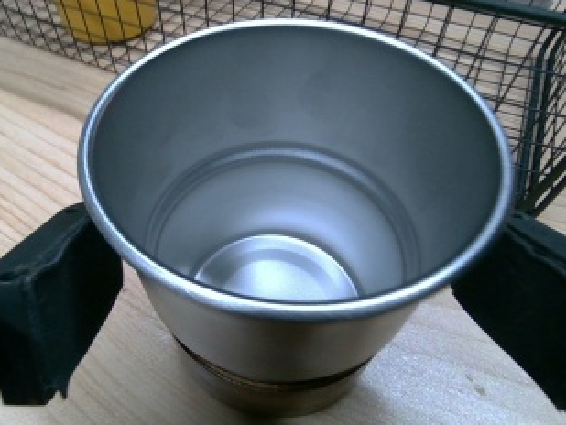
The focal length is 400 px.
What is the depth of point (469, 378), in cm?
12.6
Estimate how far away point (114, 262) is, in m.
0.087
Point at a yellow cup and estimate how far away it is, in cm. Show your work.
Pixel: (108, 11)
Endpoints: (61, 14), (154, 14)
Span in the image = 154 - 61 = 93 px
Real span ~ 5.6 cm
Depth = focal length * real span / span in the image = 400 * 5.6 / 93 = 24.1 cm
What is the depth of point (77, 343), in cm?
7.3
